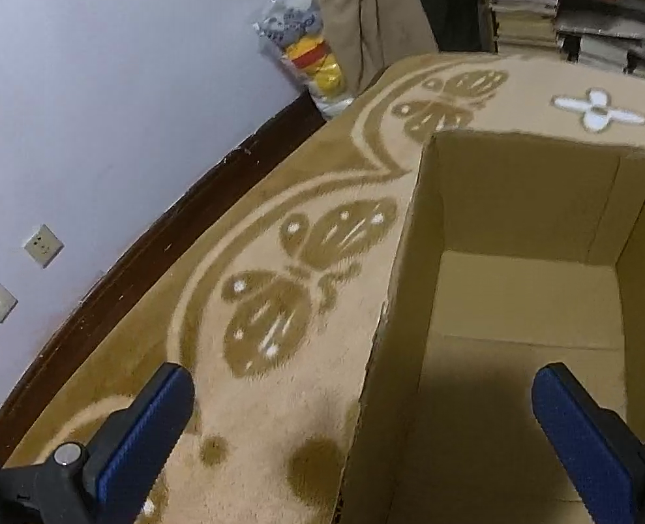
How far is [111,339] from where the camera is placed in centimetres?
37.1

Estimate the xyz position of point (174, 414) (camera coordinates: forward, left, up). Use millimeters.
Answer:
(92, 38, -38)

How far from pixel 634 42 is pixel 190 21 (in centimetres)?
120.7

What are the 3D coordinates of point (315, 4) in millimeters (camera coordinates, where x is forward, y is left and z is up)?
(998, 38, 743)

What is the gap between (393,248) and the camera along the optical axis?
1.064ft

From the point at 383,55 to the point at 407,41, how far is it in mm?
85

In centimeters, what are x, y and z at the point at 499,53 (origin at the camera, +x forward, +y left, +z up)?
(96.9, -50.0, 60.5)

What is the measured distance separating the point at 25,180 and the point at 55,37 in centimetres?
35.2

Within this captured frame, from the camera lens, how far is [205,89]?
3.436 feet

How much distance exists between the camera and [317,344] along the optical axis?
0.950ft

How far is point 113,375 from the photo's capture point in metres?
0.336

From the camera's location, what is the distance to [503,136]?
0.195m

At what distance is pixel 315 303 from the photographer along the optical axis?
315mm

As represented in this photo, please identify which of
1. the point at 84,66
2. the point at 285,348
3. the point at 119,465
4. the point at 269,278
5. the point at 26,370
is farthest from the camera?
the point at 26,370

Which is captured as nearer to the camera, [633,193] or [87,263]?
[633,193]

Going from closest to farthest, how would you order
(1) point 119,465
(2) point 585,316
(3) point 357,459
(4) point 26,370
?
(1) point 119,465 < (3) point 357,459 < (2) point 585,316 < (4) point 26,370

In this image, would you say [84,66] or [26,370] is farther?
[26,370]

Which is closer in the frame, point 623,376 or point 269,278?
point 623,376

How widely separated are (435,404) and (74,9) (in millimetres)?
1073

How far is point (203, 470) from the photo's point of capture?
0.822ft

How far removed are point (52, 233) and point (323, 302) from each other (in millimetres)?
911

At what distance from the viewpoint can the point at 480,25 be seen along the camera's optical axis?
95.3cm

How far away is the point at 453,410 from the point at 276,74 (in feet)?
3.985
